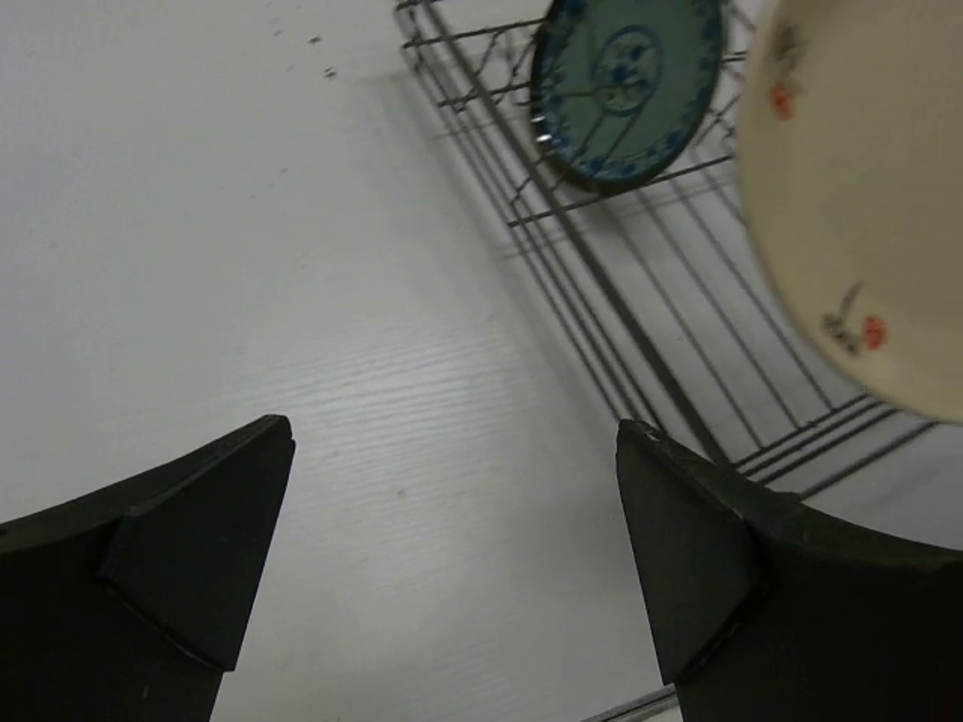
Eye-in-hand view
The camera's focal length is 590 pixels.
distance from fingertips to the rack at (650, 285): 29.3cm.
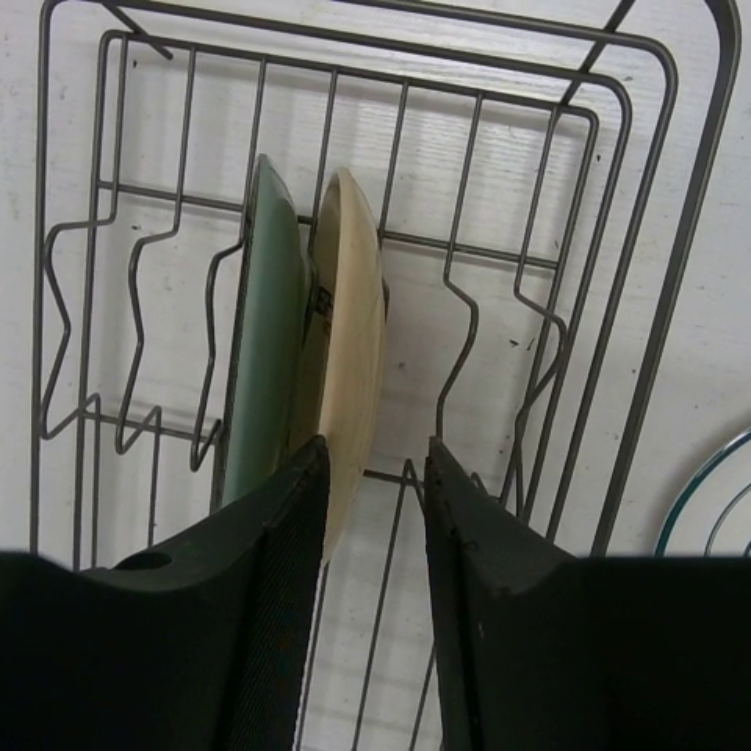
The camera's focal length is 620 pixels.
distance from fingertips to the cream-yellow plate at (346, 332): 3.3cm.
